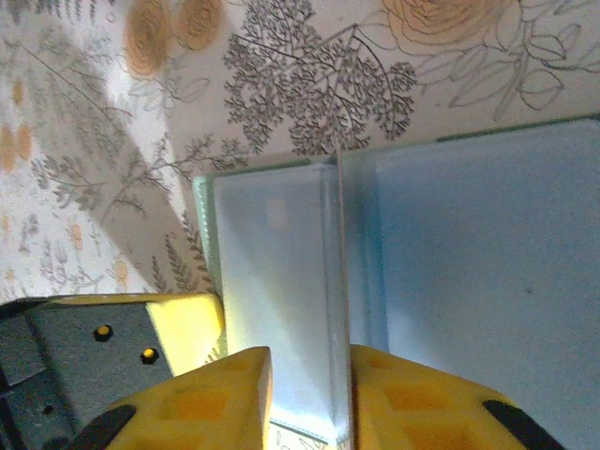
[INFO] sensor-to-spot at pixel (383, 160) distance: 11.3 cm.
[INFO] the spot at pixel (347, 109) camera depth: 12.3 cm.
[INFO] greater camera distance (the spot at pixel (66, 322), the spot at pixel (128, 89)): The spot at pixel (128, 89).
[INFO] distance camera to the spot at pixel (386, 285): 11.3 cm.
[INFO] the spot at pixel (95, 322) depth value: 12.0 cm.
[INFO] camera depth of the spot at pixel (301, 416): 13.4 cm.
[INFO] 3D dist the spot at pixel (95, 322) to the spot at pixel (301, 416): 7.9 cm.
